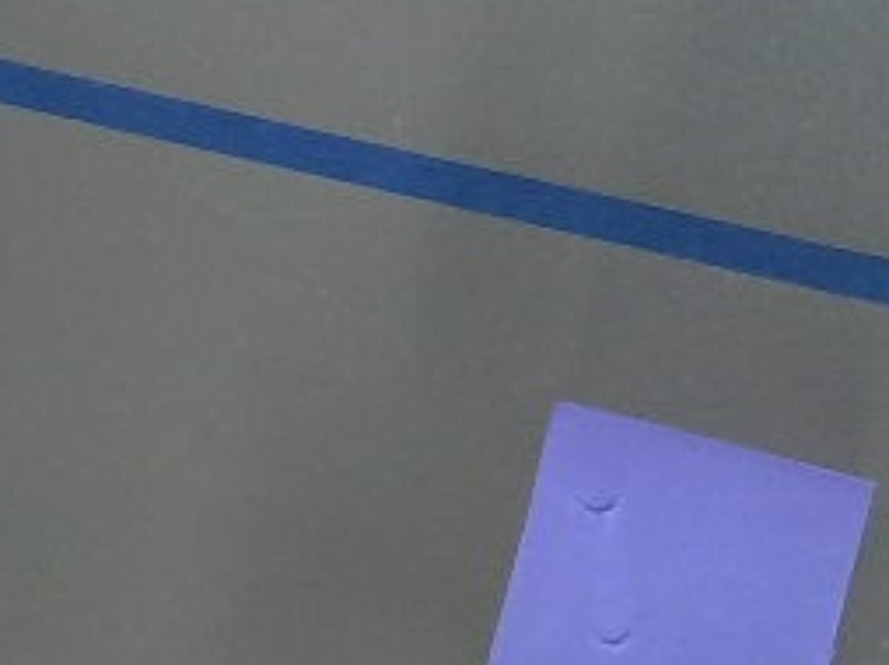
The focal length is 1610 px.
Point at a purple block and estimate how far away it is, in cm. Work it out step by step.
Position in the image: (687, 558)
Edge pixels: (518, 559), (834, 640)
Size in the image = sqrt((834 - 518)**2 + (640 - 559)**2) = 326 px
True size ~ 6.0 cm
Depth = focal length * true size / size in the image = 1610 * 6.0 / 326 = 29.6 cm
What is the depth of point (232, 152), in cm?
37.4
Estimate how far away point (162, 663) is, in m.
0.374
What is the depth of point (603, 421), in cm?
30.2
